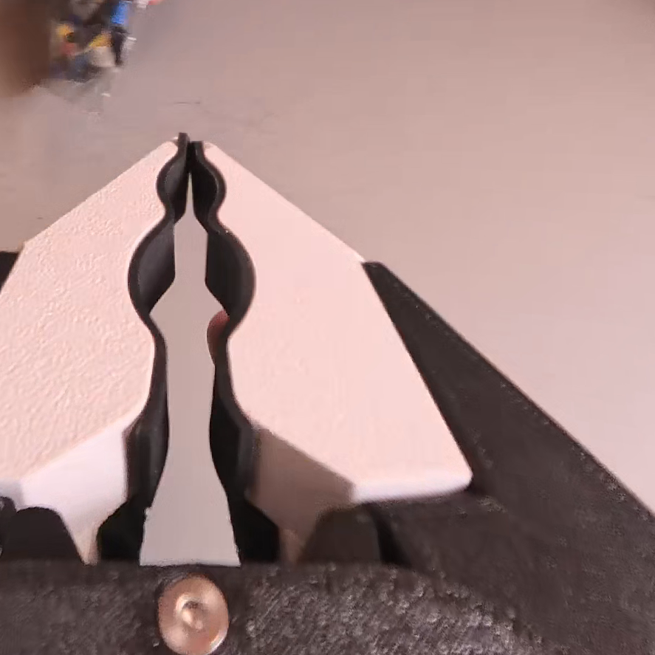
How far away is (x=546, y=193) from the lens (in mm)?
291

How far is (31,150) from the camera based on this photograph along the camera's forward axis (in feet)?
0.801

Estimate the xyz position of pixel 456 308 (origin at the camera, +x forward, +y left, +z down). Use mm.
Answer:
(249, -46, -11)

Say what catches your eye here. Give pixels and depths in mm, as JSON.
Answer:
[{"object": "grey table", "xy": [407, 104], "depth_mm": 307}]

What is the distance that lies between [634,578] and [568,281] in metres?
0.212

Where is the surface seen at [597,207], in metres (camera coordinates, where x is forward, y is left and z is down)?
(0.292, -0.115, -0.058)

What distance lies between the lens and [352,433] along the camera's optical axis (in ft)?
0.246

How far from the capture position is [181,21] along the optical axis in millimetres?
313

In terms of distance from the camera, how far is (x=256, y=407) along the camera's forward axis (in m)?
0.075

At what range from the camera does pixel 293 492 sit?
0.076m

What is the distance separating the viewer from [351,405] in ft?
0.255

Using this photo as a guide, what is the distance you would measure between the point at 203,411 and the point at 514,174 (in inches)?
7.24

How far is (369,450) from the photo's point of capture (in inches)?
2.91
